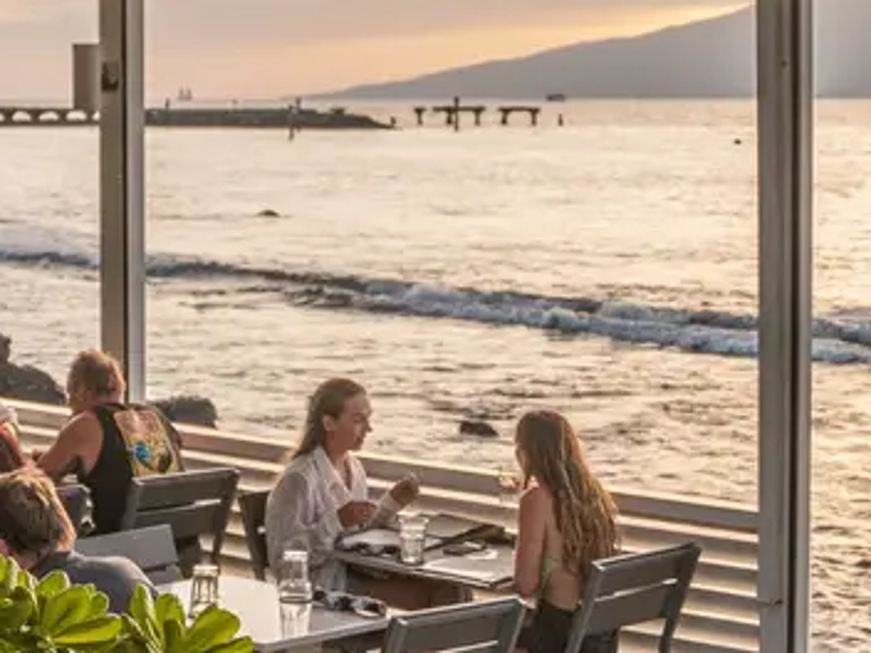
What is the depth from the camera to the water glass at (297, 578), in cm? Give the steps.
Edges: (295, 548), (295, 606)
Real size across the view ~ 16.1 cm
Size in the image = 606 - 548 = 58 px
Focal length ~ 2270 px
Depth = focal length * real size / size in the image = 2270 * 16.1 / 58 = 630.1 cm
